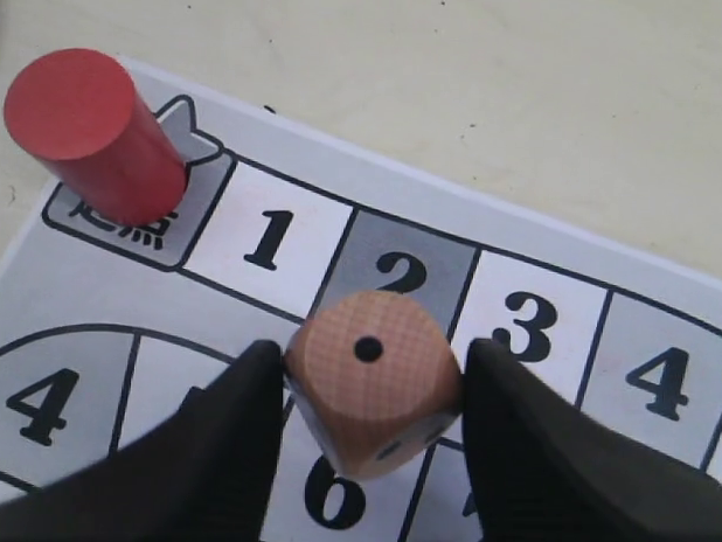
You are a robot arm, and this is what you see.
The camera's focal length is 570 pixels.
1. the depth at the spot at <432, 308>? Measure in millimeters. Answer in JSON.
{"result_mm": 197}
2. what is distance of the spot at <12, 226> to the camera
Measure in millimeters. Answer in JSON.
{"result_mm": 197}
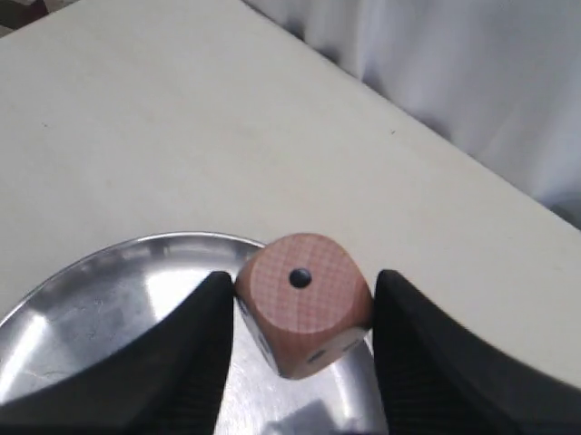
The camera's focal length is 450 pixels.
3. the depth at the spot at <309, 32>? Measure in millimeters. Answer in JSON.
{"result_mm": 409}
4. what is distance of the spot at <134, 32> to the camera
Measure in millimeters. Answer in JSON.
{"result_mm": 420}
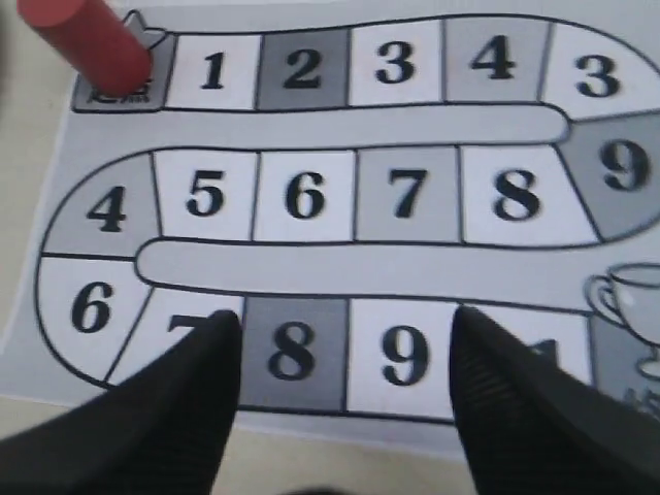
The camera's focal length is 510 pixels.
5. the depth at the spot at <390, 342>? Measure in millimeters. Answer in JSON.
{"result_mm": 206}
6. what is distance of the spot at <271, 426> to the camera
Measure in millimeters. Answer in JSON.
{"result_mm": 203}
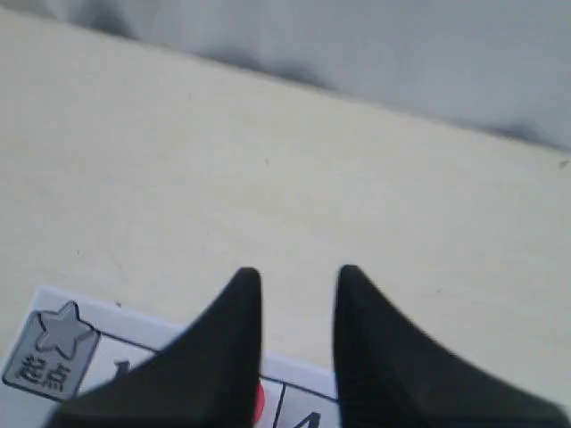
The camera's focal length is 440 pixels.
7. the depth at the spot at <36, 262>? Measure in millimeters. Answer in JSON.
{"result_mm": 341}
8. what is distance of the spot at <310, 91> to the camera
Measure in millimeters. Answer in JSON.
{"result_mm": 419}
